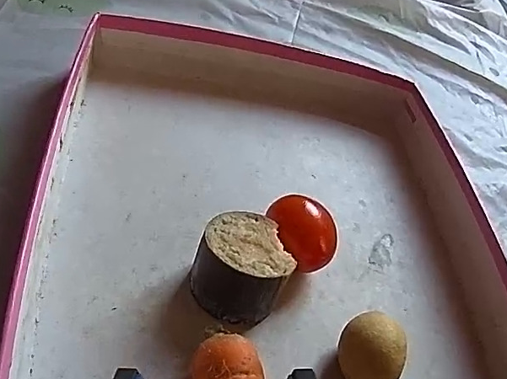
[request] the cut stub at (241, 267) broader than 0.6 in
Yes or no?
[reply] yes
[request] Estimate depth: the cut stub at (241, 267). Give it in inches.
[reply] 6.6 in
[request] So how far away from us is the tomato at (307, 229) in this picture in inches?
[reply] 7.5 in
